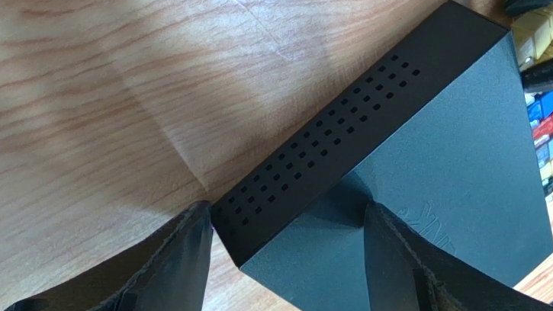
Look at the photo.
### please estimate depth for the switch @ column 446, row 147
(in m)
around 0.151 meters

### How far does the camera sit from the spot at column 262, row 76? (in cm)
around 13.4 centimeters

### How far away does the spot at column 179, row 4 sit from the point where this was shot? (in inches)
around 4.4 inches

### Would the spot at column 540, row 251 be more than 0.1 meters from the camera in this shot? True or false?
true

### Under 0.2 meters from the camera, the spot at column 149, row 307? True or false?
true

